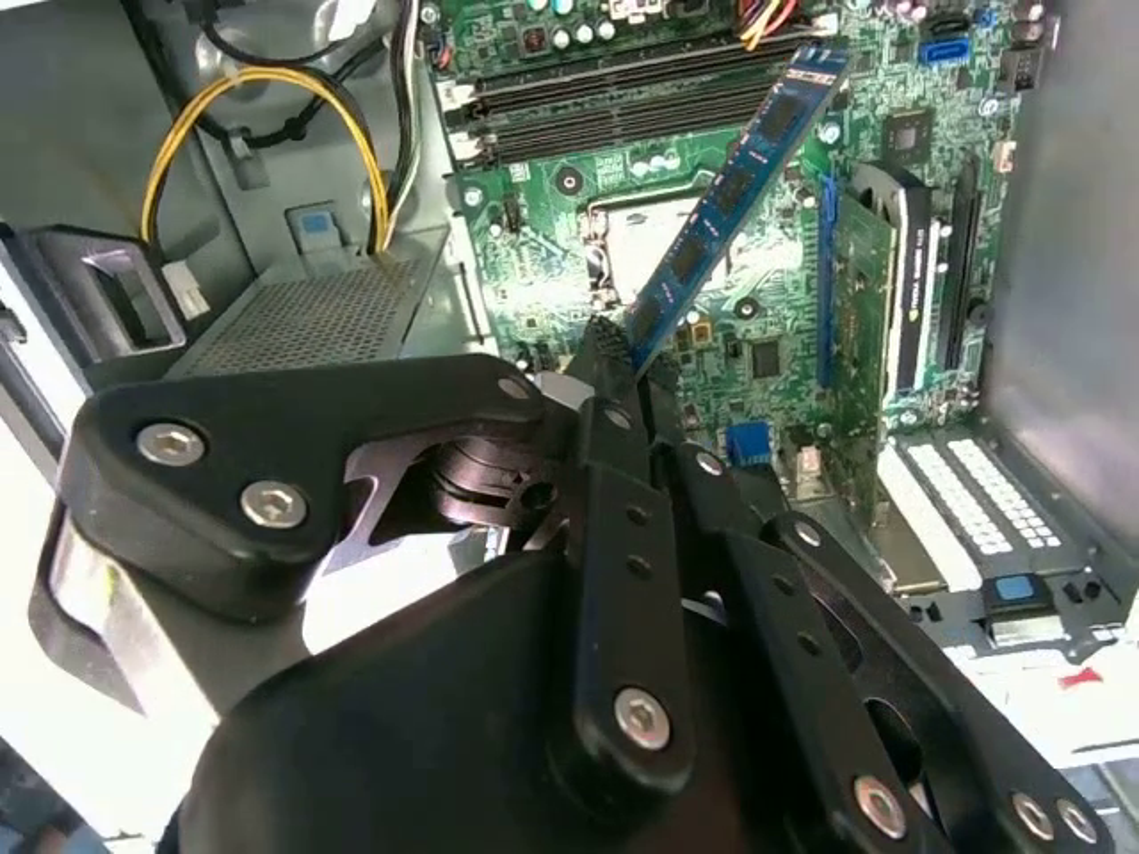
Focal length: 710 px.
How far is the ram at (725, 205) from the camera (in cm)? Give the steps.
True size ~ 7.3 cm
Endpoints: (632, 347), (832, 46)
Size in the image = sqrt((832 - 632)**2 + (347 - 46)**2) = 361 px
Depth = focal length * true size / size in the image = 710 * 7.3 / 361 = 14.4 cm
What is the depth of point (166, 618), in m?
0.07
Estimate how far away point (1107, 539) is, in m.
0.29
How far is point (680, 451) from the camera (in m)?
0.13
